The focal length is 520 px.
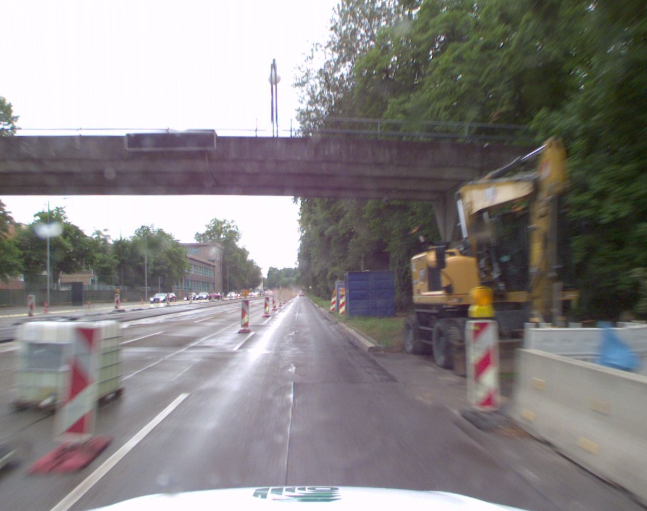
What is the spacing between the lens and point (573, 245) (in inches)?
523

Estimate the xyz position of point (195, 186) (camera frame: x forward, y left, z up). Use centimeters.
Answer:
(1650, 409, 213)

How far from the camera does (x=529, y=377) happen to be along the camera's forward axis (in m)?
5.98

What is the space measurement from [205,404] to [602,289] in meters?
11.2

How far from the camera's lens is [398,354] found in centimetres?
1285

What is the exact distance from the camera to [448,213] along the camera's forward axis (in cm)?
1679

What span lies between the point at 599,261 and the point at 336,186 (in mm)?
7335

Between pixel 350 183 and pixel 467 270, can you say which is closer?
pixel 467 270

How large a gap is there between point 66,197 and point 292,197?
7.90 m

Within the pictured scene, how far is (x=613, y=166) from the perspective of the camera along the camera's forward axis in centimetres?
1541

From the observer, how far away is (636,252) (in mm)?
12926

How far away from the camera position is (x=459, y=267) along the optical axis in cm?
1078

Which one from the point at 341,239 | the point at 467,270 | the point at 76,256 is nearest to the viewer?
the point at 467,270

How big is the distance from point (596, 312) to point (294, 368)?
903 centimetres

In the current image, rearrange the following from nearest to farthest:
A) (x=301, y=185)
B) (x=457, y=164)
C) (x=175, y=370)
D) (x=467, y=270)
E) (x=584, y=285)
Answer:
(x=175, y=370) < (x=467, y=270) < (x=584, y=285) < (x=457, y=164) < (x=301, y=185)

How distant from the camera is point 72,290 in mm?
55223

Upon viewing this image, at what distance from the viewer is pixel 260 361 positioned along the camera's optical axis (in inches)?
462

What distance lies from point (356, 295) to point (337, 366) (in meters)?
16.2

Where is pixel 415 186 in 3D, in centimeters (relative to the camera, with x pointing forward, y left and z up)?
(1613, -269, 202)

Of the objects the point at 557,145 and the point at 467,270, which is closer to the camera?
the point at 557,145

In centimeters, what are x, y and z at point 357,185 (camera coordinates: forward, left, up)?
(1612, -97, 206)

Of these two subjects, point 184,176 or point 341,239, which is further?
point 341,239

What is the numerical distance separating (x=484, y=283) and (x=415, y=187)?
223 inches
